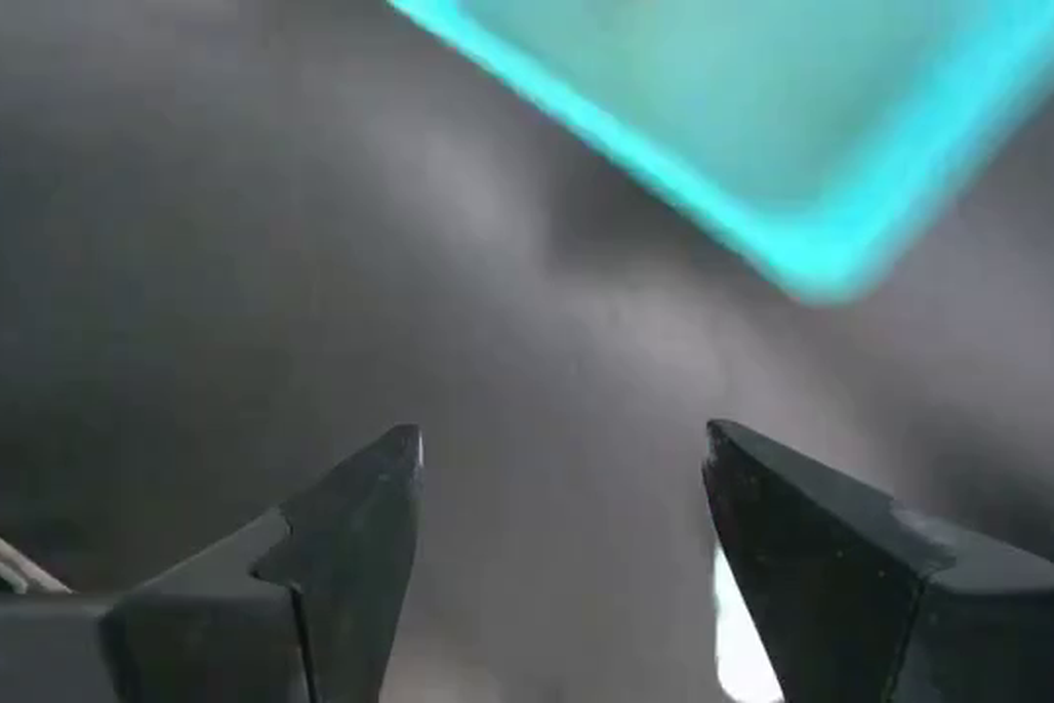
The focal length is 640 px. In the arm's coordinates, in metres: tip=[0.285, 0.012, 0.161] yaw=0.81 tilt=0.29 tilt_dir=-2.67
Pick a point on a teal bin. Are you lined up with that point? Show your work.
Teal bin: at (803, 114)
Where the gripper would land: (652, 292)
Error right in the picture ≈ 0.052 m
Error up in the picture ≈ 0.069 m
Picture right, in the arm's axes = (cos(yaw), sin(yaw)) = (cos(0.81), sin(0.81)) = (0.689, 0.724)
Picture up, in the arm's axes = (-sin(yaw), cos(yaw)) = (-0.724, 0.689)
Move = error right × picture right + error up × picture up = 0.052 × (0.689, 0.724) + 0.069 × (-0.724, 0.689) = (-0.014, 0.085) m
Goal = tip + move = (0.285, 0.012) + (-0.014, 0.085) = (0.271, 0.097) m
Length of the move = √((-0.014)² + 0.085²) = 0.086 m
Lined up (within 0.02 m)? 0.086 ≥ 0.02, so no
